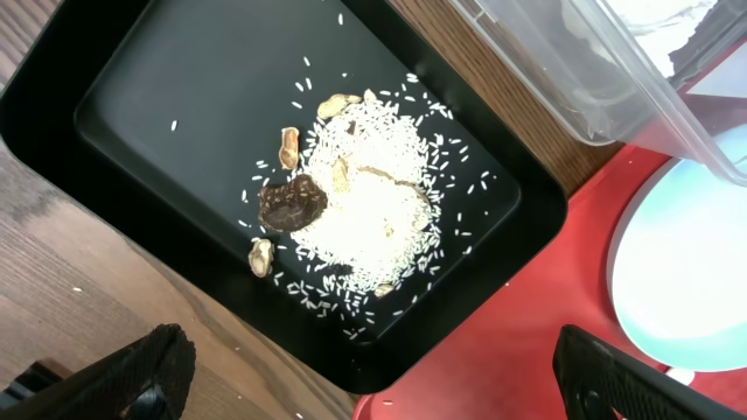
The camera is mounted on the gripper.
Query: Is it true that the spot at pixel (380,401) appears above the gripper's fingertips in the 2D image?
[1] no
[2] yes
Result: 1
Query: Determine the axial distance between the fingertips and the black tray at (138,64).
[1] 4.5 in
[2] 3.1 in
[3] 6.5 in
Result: 3
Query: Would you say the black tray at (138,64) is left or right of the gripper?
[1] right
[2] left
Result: 2
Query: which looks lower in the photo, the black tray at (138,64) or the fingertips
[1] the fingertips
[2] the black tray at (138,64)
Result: 1
